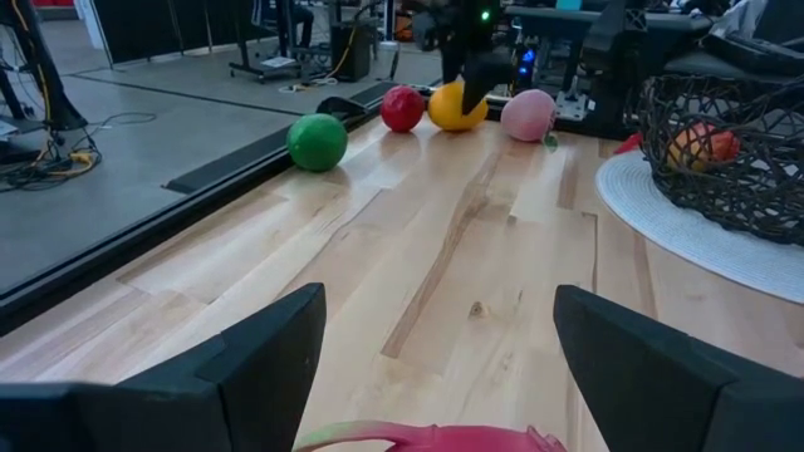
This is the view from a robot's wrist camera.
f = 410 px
**sideways move needed to align with the basket at (x=721, y=126)? (Unit: cm)**
right by 28.9

**fingertips to the basket at (x=721, y=126), forward component along the tool axis only? (Unit: cm) Leave out the unit.**
29.7

**Vertical misalignment, gripper frame, to the basket at (x=721, y=126): how much and which way? (Unit: cm)**
up by 1.8

